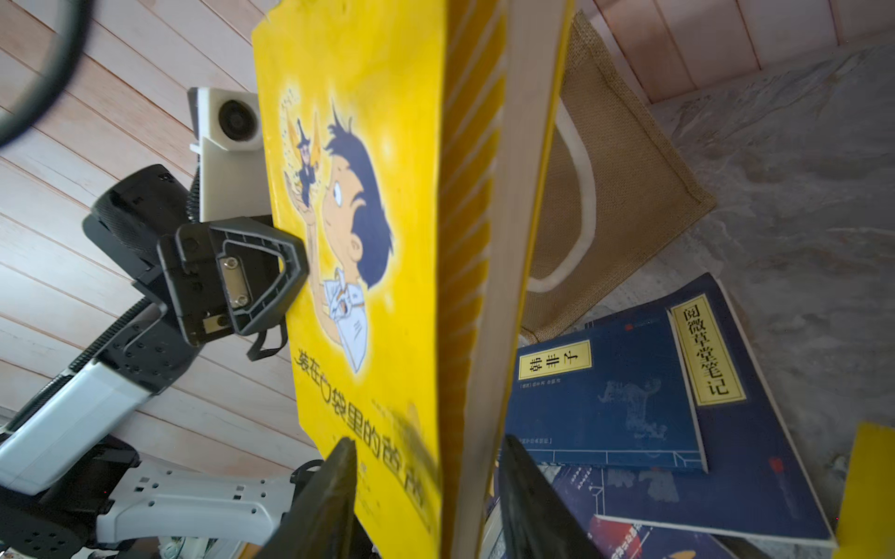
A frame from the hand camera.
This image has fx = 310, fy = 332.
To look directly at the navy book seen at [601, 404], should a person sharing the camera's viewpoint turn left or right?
Right.
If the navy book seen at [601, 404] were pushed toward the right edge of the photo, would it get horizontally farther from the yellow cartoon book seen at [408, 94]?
Yes.
